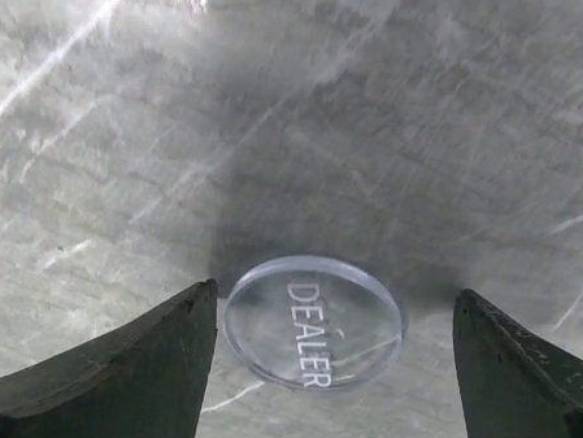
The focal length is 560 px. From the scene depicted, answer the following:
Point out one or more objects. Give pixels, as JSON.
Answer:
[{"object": "clear round disc marked DEALER", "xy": [314, 321]}]

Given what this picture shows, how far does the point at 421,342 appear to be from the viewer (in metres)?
0.16

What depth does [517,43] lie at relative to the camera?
0.350 feet

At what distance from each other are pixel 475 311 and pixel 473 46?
0.06 m

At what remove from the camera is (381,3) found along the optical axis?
107mm

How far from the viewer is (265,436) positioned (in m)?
0.20

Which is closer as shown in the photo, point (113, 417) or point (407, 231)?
point (113, 417)

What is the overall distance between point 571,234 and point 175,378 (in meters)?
0.10

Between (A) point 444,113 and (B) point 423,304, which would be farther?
(B) point 423,304

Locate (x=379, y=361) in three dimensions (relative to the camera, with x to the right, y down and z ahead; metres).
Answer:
(0.026, 0.042, 0.163)

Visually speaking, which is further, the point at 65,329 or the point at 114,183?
the point at 65,329

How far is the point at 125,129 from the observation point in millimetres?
133

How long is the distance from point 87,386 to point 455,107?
86 millimetres

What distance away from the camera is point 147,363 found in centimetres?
10.3

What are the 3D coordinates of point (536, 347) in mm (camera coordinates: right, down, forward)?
(44, 23, 95)

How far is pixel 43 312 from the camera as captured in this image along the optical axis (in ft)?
0.57

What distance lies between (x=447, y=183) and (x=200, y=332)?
0.223 feet

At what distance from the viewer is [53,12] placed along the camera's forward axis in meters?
0.12
